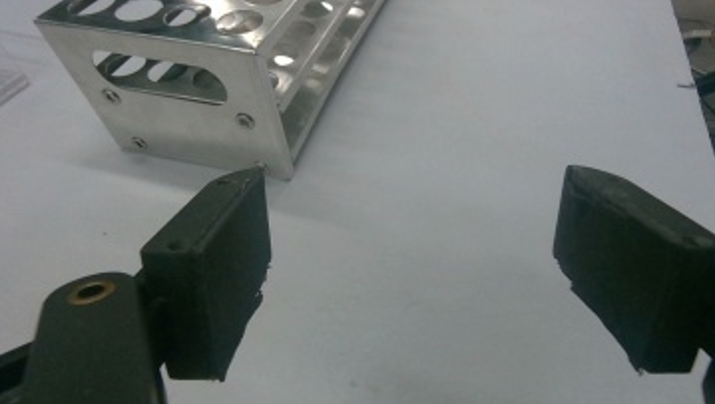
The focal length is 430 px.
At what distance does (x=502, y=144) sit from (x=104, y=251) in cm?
19.8

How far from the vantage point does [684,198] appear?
0.192 metres

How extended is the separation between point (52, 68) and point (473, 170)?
0.284 metres

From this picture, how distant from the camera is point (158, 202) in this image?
0.216 m

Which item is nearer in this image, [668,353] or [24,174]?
[668,353]

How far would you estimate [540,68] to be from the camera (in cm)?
26.6

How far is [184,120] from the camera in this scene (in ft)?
0.676

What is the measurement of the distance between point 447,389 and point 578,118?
168mm

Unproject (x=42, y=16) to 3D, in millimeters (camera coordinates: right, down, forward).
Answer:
(-132, -78, 189)

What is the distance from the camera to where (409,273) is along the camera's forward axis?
0.588 feet

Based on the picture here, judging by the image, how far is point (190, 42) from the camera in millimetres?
167

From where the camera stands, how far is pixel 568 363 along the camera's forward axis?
5.92 inches

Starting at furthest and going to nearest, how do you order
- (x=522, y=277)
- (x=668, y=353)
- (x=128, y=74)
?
(x=128, y=74), (x=522, y=277), (x=668, y=353)

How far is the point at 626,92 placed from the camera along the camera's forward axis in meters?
0.244

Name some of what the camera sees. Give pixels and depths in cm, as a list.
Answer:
- empty metal rack (186, 84): 18.9 cm

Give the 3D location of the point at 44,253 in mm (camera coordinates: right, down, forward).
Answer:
(-140, 23, 202)

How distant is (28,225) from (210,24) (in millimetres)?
133

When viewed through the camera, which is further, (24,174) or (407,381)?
(24,174)
